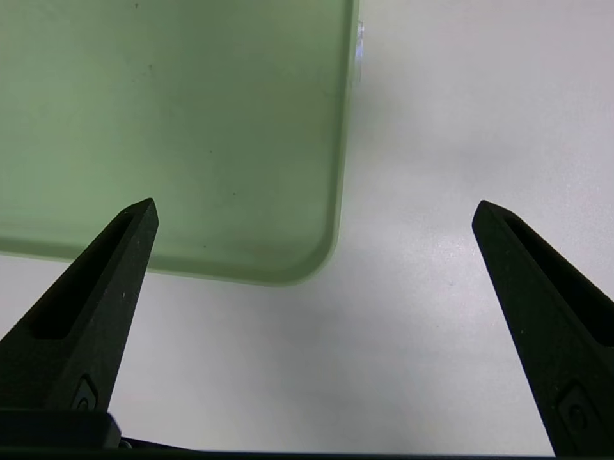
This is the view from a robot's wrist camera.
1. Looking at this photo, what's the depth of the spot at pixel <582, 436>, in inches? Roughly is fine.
3
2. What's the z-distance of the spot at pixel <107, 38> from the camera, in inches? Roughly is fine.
9
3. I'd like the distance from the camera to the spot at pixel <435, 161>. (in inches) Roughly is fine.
9
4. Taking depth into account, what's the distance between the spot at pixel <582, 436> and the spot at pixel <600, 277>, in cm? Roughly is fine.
19
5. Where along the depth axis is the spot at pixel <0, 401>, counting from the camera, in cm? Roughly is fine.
6
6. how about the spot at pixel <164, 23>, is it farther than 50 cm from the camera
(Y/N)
N
